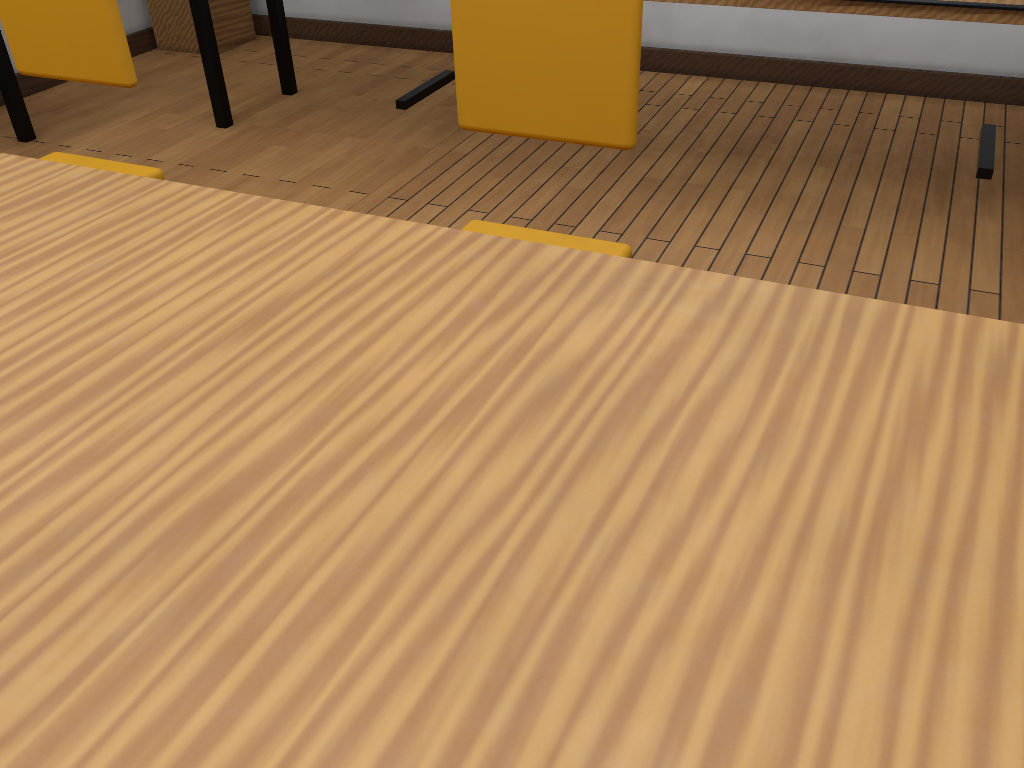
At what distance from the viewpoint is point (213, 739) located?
824 millimetres

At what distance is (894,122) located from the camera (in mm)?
4250

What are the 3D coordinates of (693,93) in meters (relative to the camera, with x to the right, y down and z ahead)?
(0.924, -1.478, 4.689)

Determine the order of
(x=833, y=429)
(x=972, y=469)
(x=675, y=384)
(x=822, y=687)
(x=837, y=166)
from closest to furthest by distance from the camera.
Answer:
(x=822, y=687), (x=972, y=469), (x=833, y=429), (x=675, y=384), (x=837, y=166)

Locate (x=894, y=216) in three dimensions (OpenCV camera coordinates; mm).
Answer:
(1422, -623, 3426)

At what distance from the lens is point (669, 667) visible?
34.37 inches

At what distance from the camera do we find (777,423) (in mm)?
1178

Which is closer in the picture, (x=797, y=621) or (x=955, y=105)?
(x=797, y=621)

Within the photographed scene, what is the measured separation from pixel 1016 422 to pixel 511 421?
0.639m

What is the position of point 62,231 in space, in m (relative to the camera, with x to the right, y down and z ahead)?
(-0.843, -0.286, 1.728)

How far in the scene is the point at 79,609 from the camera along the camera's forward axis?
95.6cm

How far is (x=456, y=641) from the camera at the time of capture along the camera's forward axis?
2.974 feet

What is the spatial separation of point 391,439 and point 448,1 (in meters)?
4.740

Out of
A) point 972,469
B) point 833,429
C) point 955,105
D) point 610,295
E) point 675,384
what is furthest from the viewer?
point 955,105

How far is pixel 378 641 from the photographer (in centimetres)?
90.9

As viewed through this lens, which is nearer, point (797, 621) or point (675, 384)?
point (797, 621)

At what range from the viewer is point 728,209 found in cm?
352.3

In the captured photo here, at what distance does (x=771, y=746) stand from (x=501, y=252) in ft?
3.268

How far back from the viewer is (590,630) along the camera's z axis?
912 millimetres

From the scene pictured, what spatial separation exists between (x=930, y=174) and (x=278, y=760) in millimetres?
3690

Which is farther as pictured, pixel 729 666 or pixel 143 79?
pixel 143 79

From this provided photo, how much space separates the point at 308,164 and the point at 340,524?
3.276 meters

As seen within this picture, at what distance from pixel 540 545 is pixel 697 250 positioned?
94.92 inches
